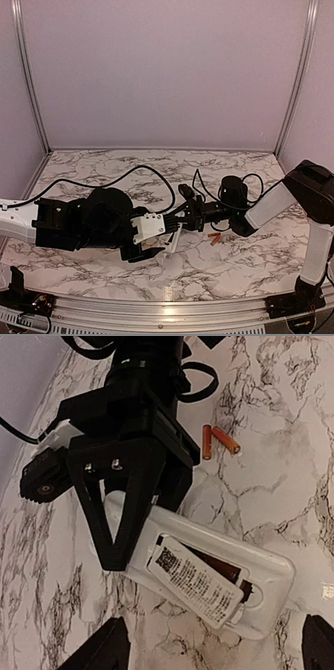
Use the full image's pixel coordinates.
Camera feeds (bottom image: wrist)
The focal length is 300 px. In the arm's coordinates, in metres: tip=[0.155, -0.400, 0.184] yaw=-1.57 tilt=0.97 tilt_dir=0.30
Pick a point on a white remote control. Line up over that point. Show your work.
White remote control: pixel (273, 568)
Where the gripper would land: (259, 629)
Error right in the image ≈ 0.010 m
Error up in the image ≈ 0.030 m
Image right, in the arm's axes = (cos(yaw), sin(yaw)) = (cos(-1.57), sin(-1.57)) = (0.001, -1.000)
Image up, in the arm's axes = (-sin(yaw), cos(yaw)) = (1.000, 0.001)
Move = error right * image right + error up * image up = 0.010 * (0.001, -1.000) + 0.030 * (1.000, 0.001) = (0.030, -0.010) m
Target = tip + move = (0.155, -0.400) + (0.030, -0.010) = (0.185, -0.410) m
Distance to move = sqrt(0.030^2 + (-0.010)^2) = 0.032 m
Lined up already (within 0.02 m)? 0.032 >= 0.02, so no
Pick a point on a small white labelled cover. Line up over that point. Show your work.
Small white labelled cover: pixel (192, 583)
Where the gripper would land: (259, 629)
Error right in the image ≈ -0.031 m
Error up in the image ≈ 0.025 m
Image right, in the arm's axes = (cos(yaw), sin(yaw)) = (cos(-1.57), sin(-1.57)) = (0.001, -1.000)
Image up, in the arm's axes = (-sin(yaw), cos(yaw)) = (1.000, 0.001)
Move = error right * image right + error up * image up = -0.031 * (0.001, -1.000) + 0.025 * (1.000, 0.001) = (0.025, 0.031) m
Target = tip + move = (0.155, -0.400) + (0.025, 0.031) = (0.180, -0.369) m
Distance to move = sqrt(0.025^2 + 0.031^2) = 0.040 m
Lined up already (within 0.02 m)? 0.040 >= 0.02, so no
